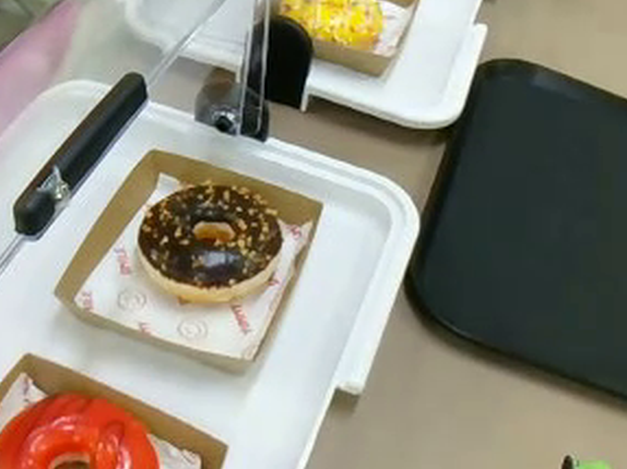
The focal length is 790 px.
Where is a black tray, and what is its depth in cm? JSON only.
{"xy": [575, 247], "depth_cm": 59.2}
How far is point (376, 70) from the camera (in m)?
0.67
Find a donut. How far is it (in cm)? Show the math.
Location: (210, 236)
Endpoints: (138, 243), (280, 243)
Span in the image = 280 - 138 = 142 px
Real span: about 9.2 cm
Distance = focal length * real span / span in the image = 790 * 9.2 / 142 = 51.2 cm
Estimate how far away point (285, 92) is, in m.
0.64
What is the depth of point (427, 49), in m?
0.73
